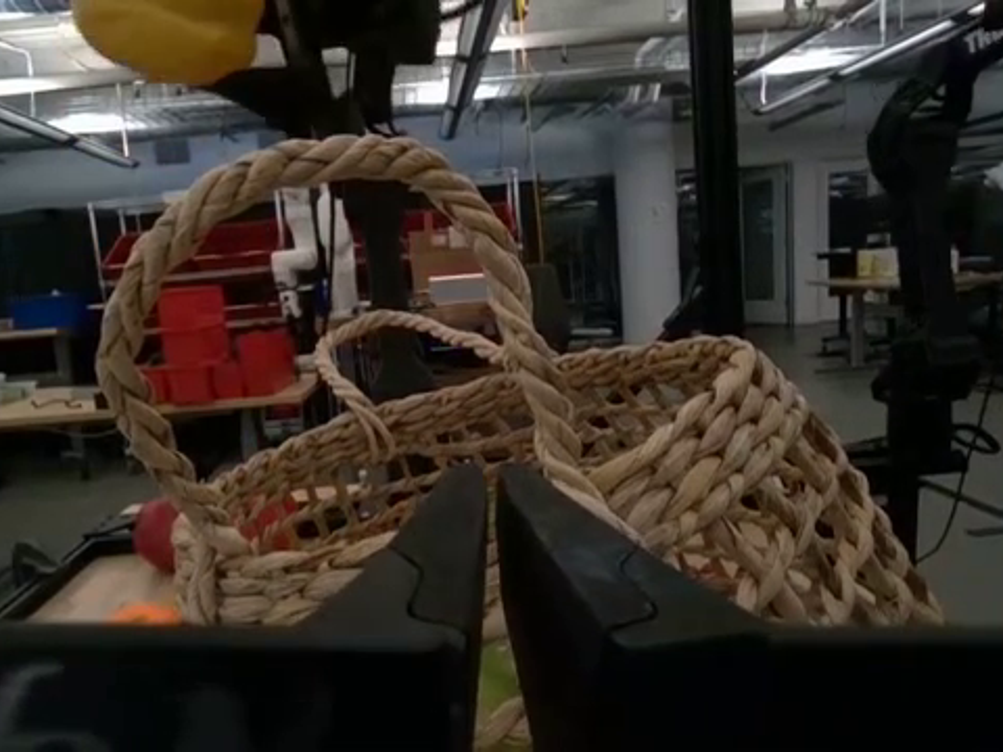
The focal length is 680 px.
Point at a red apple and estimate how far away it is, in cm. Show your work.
Pixel: (155, 519)
Edge pixels: (153, 564), (156, 499)
Span in pixels = sqrt((156 - 153)^2 + (564 - 499)^2) = 65 px
Actual span ≈ 6.6 cm
Distance = focal length * actual span / span in pixels = 680 * 6.6 / 65 = 69.0 cm
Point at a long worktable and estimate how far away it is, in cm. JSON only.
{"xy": [53, 408], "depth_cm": 228.5}
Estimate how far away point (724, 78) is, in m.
0.677
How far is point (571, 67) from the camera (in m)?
4.290
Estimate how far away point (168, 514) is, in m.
0.692
